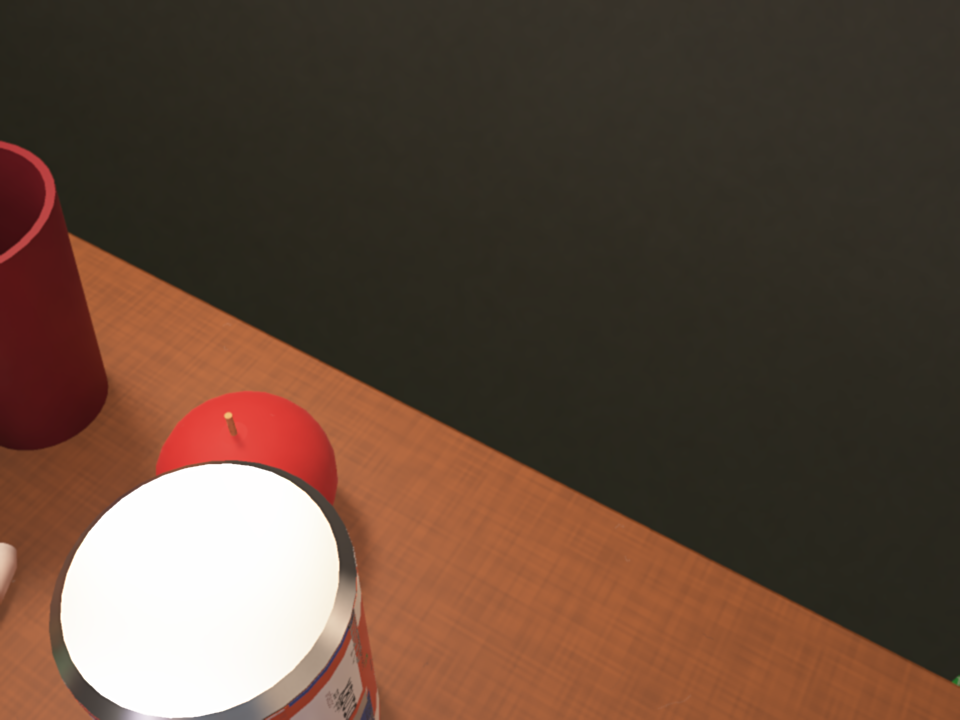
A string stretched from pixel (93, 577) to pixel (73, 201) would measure 1095 mm.
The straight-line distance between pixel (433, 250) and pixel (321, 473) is 572 mm.
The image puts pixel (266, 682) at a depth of 212 mm.
